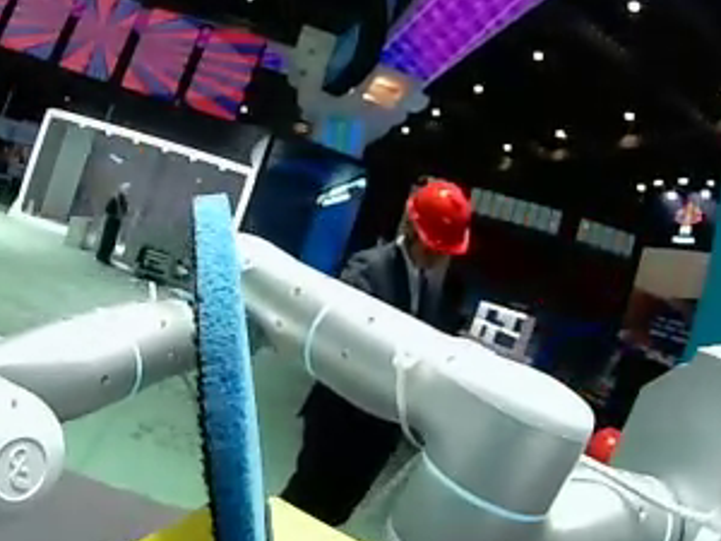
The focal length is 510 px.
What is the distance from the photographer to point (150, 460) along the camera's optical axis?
8.267ft

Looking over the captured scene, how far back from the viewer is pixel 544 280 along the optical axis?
6.408 meters

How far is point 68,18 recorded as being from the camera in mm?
6001

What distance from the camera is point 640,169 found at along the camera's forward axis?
21.315 feet

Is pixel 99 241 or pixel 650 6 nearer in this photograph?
pixel 650 6

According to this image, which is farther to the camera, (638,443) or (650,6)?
(650,6)

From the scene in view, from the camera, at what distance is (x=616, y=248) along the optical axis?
614.3 cm

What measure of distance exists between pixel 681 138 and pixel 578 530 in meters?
7.346

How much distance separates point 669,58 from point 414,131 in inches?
145.05

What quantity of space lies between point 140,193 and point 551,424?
24.022ft

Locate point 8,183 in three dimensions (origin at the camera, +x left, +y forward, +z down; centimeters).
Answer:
(515.6, 620.8, -143.0)

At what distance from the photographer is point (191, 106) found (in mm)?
6797

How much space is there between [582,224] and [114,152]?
6656mm

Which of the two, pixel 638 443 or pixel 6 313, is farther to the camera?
pixel 6 313

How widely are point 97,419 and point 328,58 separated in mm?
5838

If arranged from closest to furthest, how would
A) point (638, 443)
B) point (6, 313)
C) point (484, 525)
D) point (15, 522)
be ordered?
point (484, 525)
point (638, 443)
point (15, 522)
point (6, 313)

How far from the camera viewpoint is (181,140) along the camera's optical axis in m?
6.810

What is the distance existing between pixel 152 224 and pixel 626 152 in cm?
696.4

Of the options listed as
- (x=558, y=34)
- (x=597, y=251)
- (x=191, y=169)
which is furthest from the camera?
(x=191, y=169)

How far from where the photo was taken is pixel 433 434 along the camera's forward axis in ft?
1.237

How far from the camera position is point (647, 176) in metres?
6.444

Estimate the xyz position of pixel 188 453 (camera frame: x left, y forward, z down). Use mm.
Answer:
(1023, 2817, 1107)

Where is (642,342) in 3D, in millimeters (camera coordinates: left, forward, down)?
(-3341, 5260, 746)
